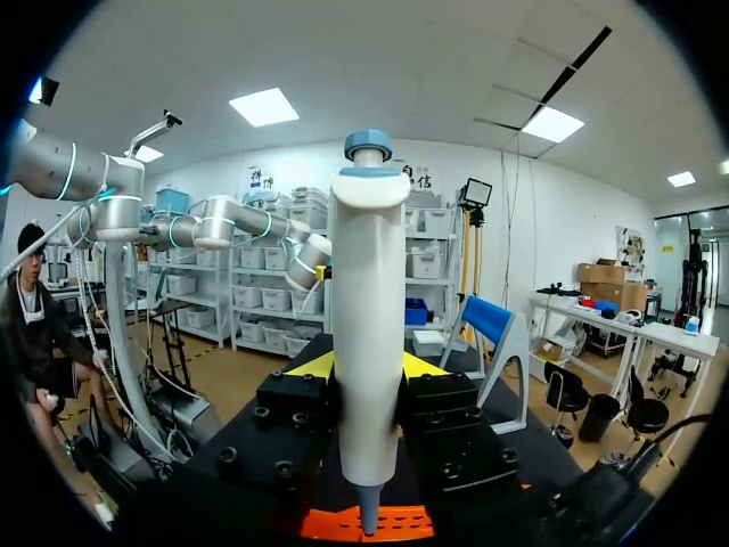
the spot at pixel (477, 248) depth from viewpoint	223 cm
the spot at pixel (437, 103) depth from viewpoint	186 cm
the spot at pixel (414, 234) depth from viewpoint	216 cm
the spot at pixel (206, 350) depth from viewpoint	219 cm
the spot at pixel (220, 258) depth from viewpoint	247 cm
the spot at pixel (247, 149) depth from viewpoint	284 cm
